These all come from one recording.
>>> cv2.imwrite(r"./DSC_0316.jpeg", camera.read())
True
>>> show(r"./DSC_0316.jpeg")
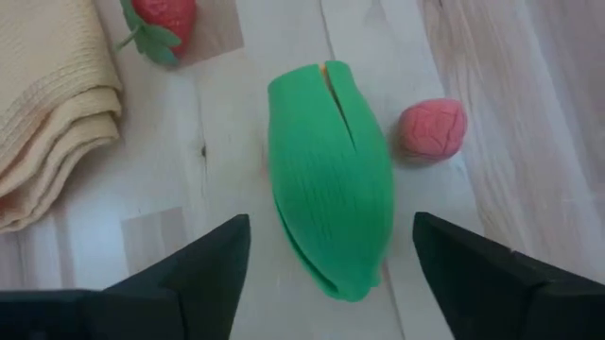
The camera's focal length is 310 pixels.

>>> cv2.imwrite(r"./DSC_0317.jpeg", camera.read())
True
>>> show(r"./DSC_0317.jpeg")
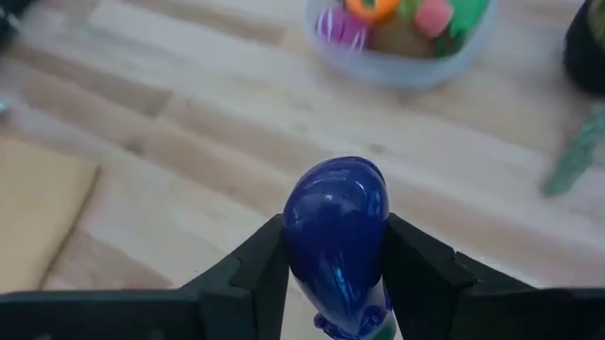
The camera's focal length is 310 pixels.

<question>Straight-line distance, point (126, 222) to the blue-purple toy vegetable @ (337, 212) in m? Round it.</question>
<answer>~0.28 meters</answer>
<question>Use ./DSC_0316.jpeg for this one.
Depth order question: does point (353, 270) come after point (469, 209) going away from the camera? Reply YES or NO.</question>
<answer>NO</answer>
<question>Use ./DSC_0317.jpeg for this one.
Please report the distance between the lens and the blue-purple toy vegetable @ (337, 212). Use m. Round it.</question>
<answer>~0.09 meters</answer>
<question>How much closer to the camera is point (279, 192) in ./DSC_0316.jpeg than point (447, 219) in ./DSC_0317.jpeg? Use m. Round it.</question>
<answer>0.15 meters</answer>
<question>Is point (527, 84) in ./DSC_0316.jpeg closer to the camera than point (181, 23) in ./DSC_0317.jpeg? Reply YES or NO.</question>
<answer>YES</answer>
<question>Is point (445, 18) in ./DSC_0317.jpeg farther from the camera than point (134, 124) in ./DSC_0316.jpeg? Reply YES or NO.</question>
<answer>YES</answer>
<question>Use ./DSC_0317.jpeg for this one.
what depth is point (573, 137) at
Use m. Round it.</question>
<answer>~0.27 meters</answer>
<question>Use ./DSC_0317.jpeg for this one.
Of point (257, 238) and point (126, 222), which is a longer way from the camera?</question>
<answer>point (126, 222)</answer>
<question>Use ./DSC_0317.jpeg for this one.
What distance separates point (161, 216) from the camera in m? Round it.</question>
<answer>~0.30 meters</answer>
